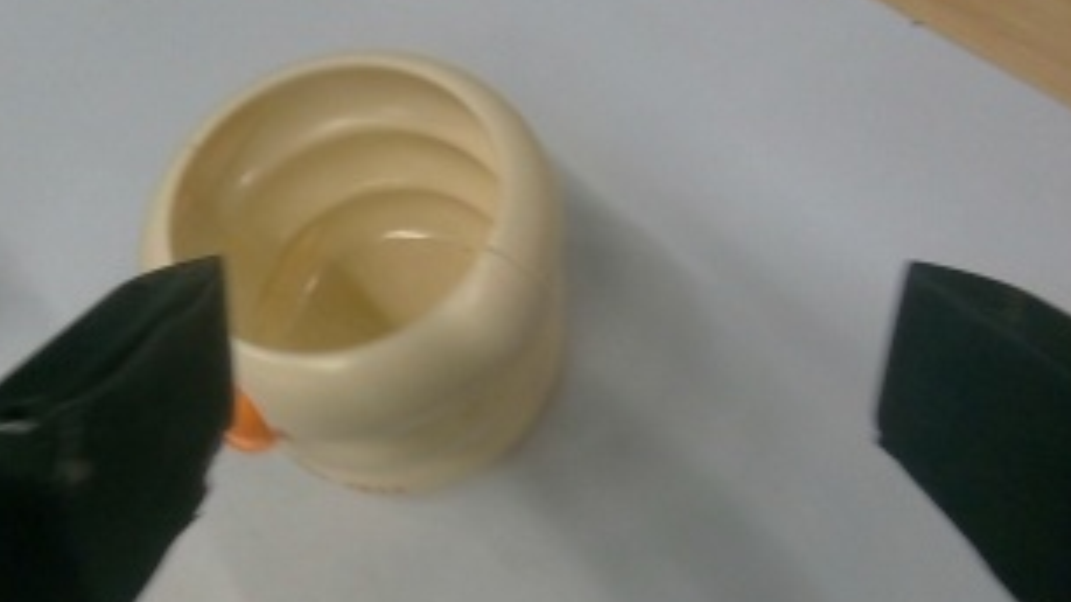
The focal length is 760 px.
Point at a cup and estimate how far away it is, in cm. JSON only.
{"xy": [362, 187], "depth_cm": 22.9}
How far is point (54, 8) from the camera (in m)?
0.359
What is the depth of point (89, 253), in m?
0.293
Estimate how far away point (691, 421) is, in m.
0.239
